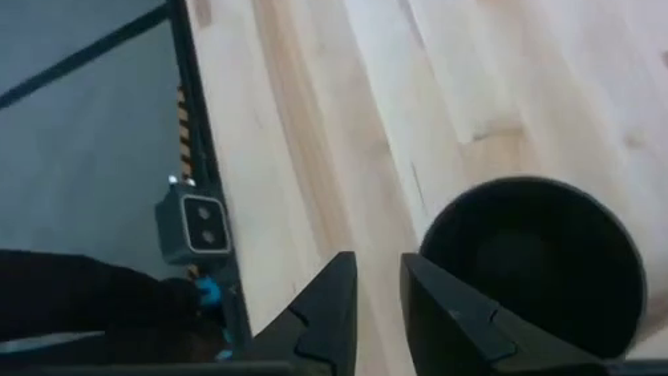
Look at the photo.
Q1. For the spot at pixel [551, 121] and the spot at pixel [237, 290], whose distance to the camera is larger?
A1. spot at pixel [237, 290]

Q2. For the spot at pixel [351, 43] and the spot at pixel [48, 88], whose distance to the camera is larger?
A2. spot at pixel [48, 88]

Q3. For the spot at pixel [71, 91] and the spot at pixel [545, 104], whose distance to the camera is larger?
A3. spot at pixel [71, 91]

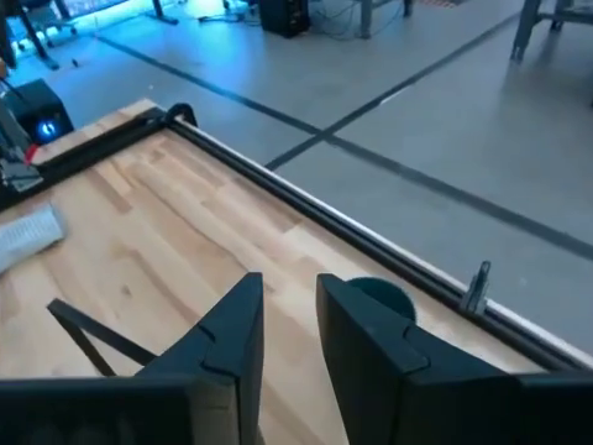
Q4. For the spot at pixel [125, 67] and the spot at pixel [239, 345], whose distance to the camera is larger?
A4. spot at pixel [125, 67]

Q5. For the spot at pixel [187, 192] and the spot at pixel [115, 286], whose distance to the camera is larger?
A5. spot at pixel [187, 192]

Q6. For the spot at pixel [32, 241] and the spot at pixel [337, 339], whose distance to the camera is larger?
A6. spot at pixel [32, 241]

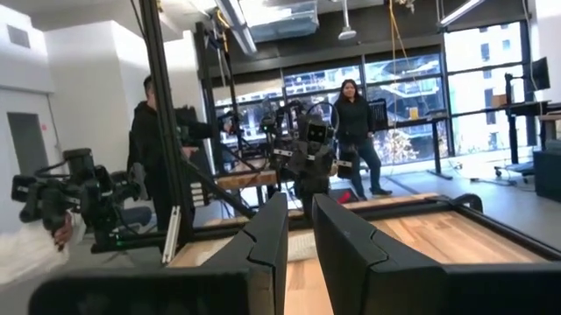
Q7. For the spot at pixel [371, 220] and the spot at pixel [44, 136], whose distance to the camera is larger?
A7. spot at pixel [44, 136]

